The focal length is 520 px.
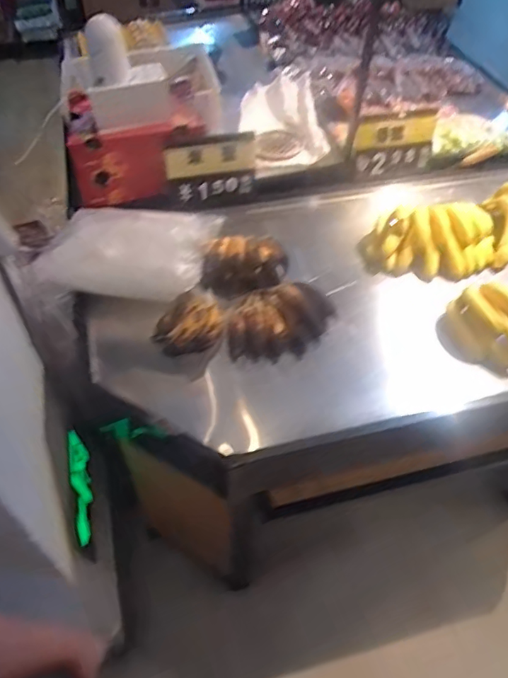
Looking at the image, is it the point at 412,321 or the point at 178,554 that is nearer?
the point at 412,321

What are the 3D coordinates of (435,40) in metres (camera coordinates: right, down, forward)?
(0.603, -0.991, 1.730)

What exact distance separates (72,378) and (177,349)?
35.2cm

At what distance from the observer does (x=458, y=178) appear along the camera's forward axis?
4.422 feet

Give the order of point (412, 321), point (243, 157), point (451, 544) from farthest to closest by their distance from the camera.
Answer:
point (451, 544), point (243, 157), point (412, 321)

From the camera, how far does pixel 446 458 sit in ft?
3.341

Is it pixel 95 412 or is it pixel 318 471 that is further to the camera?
pixel 95 412

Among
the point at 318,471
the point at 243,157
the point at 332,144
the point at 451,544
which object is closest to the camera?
the point at 318,471

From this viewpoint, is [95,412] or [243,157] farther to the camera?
[95,412]

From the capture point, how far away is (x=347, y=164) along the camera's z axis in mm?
1276

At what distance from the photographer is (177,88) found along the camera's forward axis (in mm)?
1159

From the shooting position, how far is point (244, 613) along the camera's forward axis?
140.2cm

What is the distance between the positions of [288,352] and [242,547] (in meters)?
0.541

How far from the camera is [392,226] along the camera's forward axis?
3.714ft

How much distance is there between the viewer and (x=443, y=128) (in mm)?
1369

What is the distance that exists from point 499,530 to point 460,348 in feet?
2.747

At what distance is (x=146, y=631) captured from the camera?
4.127ft

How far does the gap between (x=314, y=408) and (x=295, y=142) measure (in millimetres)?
739

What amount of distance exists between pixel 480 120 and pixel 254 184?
70.6cm

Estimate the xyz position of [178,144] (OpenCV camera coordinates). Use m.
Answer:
(-0.162, -0.420, 1.123)

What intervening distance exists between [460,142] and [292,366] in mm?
812

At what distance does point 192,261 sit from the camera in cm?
97.9

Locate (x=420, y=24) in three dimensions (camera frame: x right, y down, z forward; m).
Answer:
(0.552, -1.043, 1.726)
